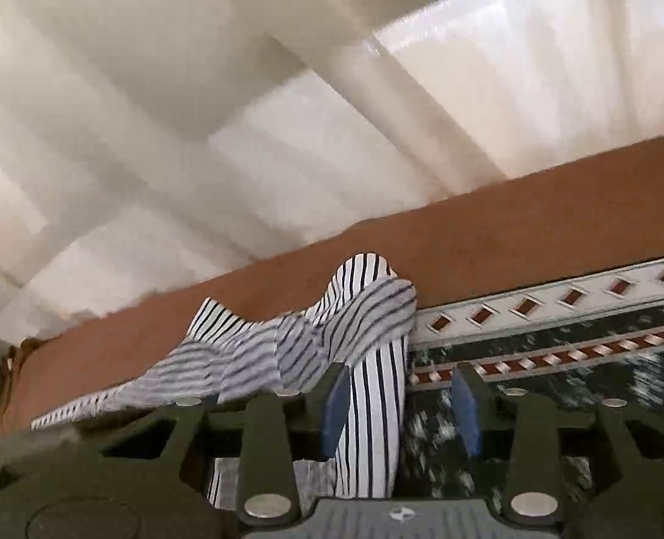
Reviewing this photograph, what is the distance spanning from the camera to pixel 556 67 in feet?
0.706

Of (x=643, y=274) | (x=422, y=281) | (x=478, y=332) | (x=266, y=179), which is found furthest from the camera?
(x=266, y=179)

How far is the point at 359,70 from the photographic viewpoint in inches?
9.67

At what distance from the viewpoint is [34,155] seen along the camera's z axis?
34.3 centimetres

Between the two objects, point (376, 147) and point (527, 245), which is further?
point (376, 147)

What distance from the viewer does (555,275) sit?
0.702 ft

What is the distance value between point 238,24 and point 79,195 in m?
0.246

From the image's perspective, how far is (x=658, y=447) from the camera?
6.3 cm

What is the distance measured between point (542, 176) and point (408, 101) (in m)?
0.100

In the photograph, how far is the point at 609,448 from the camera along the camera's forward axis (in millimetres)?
64

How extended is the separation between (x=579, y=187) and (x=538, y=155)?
0.037m

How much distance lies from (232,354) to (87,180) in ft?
0.686

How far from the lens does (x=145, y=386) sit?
0.371 metres

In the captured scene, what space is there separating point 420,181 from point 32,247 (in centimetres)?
48.6

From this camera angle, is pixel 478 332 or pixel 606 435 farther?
pixel 478 332

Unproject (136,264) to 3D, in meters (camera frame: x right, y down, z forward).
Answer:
(-0.214, -0.004, 0.463)

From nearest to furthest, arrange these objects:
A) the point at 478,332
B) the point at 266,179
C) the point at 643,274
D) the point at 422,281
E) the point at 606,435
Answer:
the point at 606,435 < the point at 643,274 < the point at 478,332 < the point at 422,281 < the point at 266,179

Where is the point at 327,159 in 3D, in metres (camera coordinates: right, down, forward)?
(-0.004, -0.074, 0.303)

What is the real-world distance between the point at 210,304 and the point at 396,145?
0.659 ft

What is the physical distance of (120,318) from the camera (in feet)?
1.819

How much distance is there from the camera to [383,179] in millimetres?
307

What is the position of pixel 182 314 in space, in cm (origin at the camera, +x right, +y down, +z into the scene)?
(-15.4, 4.5, 44.9)

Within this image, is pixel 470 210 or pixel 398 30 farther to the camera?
pixel 470 210
